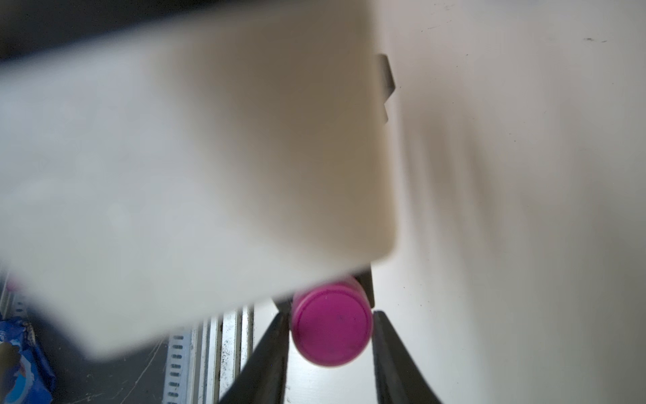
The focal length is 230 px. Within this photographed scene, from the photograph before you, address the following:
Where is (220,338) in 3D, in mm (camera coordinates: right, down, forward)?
(-139, 173, 302)

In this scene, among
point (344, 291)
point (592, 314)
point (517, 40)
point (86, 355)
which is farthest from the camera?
point (86, 355)

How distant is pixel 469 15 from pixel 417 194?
231 mm

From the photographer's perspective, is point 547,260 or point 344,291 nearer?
point 344,291

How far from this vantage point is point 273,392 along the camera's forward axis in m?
0.082

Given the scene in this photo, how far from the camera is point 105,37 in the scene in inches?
1.10

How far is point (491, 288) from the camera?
231mm

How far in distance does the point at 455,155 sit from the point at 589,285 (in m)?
0.166

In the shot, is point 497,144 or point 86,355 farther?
point 86,355

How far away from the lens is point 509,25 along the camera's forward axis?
276mm

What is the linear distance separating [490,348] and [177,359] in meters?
0.383

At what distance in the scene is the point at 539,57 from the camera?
0.260 m

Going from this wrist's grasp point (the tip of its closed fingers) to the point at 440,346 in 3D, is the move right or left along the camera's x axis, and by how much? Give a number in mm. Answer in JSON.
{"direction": "right", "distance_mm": 120}

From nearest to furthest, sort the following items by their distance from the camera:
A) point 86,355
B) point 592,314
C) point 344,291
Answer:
point 344,291
point 592,314
point 86,355

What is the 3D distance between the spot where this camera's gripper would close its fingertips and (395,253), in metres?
0.186

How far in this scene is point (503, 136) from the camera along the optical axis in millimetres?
255

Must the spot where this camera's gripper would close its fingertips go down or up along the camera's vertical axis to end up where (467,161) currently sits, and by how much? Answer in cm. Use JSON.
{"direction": "up", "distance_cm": 9.1}

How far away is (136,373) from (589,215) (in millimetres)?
582

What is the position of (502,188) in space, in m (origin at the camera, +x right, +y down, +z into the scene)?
(0.193, -0.011, 0.245)

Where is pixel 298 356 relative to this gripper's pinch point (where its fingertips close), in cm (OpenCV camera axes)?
(-3.1, 12.4, 17.5)

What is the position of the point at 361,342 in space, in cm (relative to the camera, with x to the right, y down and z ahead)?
(1.5, 5.4, 9.2)

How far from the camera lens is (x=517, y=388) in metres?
0.212

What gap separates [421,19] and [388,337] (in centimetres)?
37.6

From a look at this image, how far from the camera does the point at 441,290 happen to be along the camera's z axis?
0.797ft

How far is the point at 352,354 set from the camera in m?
0.093
